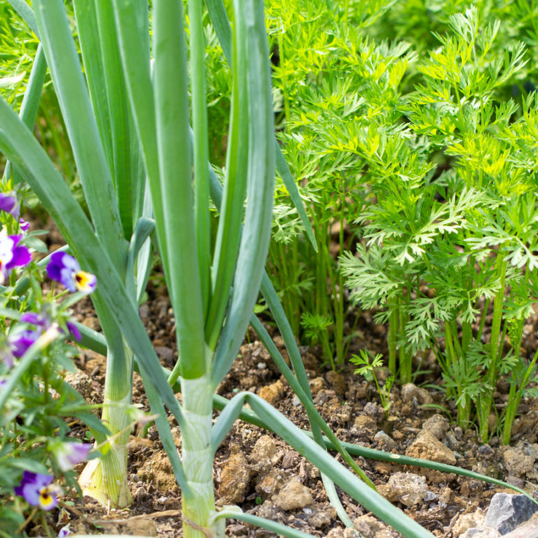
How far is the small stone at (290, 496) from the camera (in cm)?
116.9
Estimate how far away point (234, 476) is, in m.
1.181
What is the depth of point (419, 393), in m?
1.307
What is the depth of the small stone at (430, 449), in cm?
123.3
